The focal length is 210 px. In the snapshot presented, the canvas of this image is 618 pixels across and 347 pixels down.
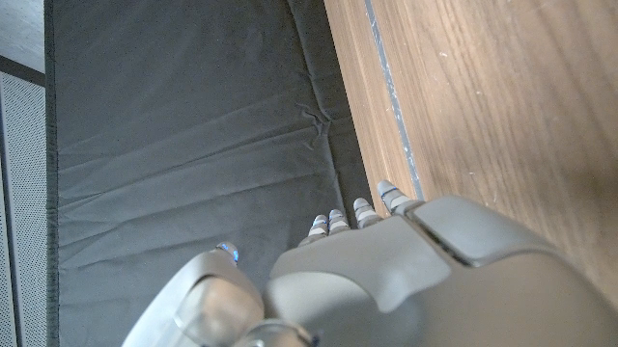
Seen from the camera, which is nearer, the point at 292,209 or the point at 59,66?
the point at 292,209

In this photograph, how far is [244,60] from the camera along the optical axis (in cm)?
56.6

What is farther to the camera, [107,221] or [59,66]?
[59,66]

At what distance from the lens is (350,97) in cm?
49.2

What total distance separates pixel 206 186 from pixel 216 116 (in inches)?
6.65

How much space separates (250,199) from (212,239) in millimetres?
126

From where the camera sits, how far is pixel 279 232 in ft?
1.65

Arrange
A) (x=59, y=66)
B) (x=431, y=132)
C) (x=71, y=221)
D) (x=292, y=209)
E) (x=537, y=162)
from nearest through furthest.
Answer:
(x=537, y=162), (x=431, y=132), (x=292, y=209), (x=71, y=221), (x=59, y=66)

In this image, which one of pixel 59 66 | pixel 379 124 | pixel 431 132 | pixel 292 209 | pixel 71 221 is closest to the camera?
pixel 431 132

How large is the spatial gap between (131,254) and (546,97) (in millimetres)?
720

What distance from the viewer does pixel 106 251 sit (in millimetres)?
541

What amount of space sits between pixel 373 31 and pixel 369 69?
0.172 ft

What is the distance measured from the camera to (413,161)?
0.25 metres

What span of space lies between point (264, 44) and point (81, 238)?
2.169 ft

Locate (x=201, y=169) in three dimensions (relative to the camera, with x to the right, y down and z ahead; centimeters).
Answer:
(-25.9, -2.3, 54.1)

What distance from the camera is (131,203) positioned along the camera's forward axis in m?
0.55

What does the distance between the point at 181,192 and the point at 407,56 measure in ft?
1.79

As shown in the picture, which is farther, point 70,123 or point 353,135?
point 70,123

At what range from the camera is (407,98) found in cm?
22.8

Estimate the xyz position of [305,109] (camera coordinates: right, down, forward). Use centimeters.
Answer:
(0.4, -15.9, 53.0)

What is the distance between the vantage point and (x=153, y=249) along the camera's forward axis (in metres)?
0.53

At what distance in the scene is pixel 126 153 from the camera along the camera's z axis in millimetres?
572

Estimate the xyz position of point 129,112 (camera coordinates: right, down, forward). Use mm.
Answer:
(-477, -169, 588)
